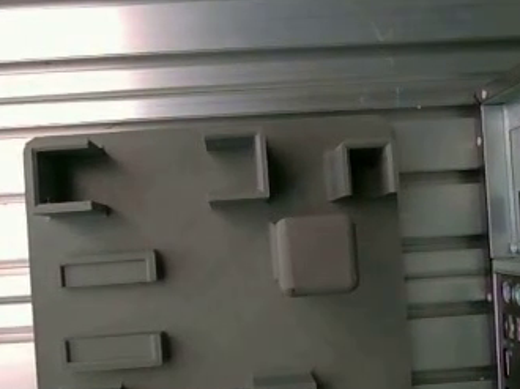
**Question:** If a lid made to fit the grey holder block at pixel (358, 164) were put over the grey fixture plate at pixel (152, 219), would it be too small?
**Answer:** yes

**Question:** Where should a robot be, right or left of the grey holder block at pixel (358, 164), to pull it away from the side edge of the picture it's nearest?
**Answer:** left

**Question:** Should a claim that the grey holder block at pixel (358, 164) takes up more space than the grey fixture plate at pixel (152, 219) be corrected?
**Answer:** yes

